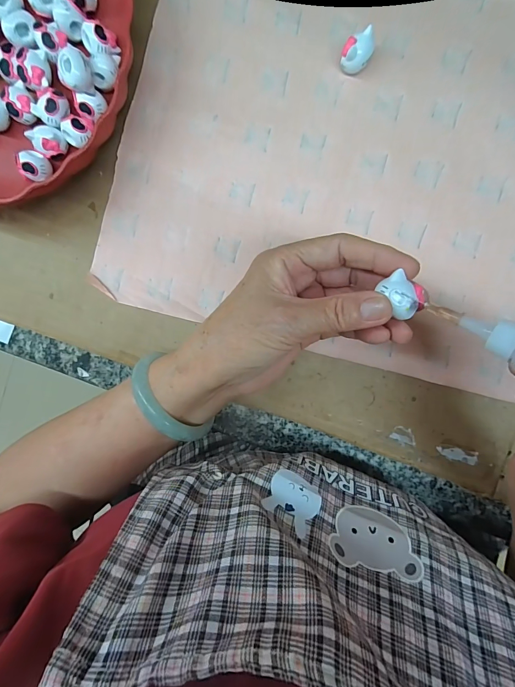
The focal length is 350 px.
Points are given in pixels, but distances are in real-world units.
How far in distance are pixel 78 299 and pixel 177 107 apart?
17.3cm

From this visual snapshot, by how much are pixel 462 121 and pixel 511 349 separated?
0.209m

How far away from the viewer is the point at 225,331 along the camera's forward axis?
19.1 centimetres

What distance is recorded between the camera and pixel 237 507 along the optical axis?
186 mm

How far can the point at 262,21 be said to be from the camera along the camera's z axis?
0.876 ft

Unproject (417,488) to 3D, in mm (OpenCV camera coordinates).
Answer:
(132, 119, 287)

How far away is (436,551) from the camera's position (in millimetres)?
200

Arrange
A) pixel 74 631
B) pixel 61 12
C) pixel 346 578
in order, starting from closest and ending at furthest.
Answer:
pixel 74 631 < pixel 346 578 < pixel 61 12

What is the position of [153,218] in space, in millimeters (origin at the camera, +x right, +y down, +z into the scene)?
(-84, -100, 281)

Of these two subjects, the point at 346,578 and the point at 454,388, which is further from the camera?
the point at 454,388

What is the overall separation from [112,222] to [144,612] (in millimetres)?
264

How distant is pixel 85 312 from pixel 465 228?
0.309 m

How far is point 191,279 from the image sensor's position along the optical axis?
282mm

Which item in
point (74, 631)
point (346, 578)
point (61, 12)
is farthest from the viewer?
point (61, 12)

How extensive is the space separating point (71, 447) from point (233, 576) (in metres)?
0.141

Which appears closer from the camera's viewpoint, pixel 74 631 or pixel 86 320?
pixel 74 631

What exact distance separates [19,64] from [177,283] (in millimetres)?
194

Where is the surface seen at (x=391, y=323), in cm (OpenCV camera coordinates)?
(7.5, -1.1, 19.4)

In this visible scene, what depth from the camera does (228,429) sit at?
0.296 meters

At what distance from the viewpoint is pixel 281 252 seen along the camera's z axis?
19.9cm

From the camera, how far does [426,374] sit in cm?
27.2

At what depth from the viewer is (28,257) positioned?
0.292m
